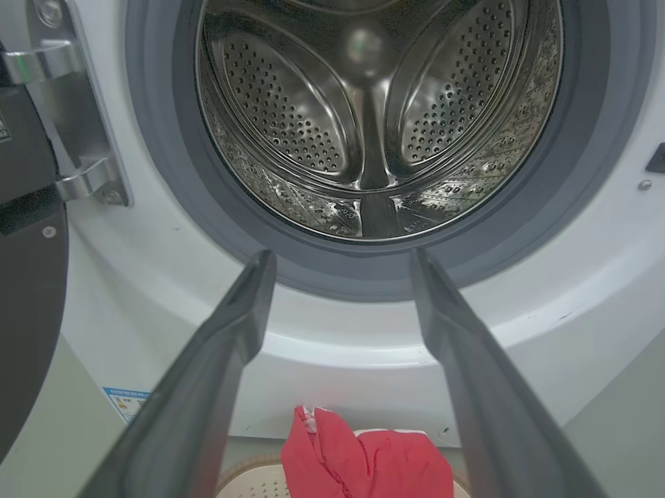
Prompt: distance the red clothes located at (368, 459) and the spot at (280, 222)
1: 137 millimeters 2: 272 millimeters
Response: 2

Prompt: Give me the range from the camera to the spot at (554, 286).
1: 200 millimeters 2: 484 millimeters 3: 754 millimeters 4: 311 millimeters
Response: 4

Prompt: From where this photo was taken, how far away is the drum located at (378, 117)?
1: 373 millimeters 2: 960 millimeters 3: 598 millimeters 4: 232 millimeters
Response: 3

